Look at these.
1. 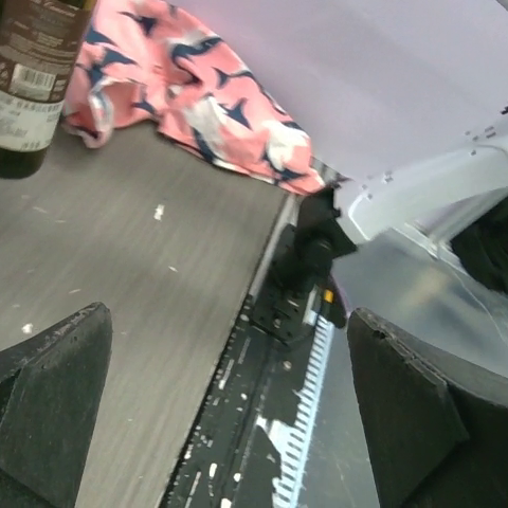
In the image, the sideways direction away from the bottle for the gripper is right.
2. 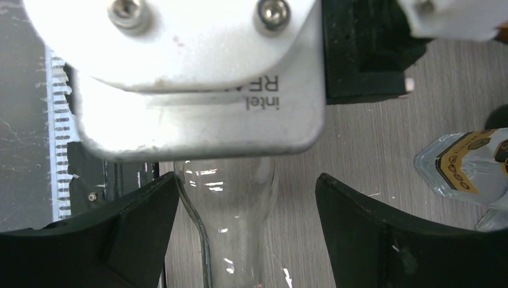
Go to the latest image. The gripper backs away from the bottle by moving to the left.
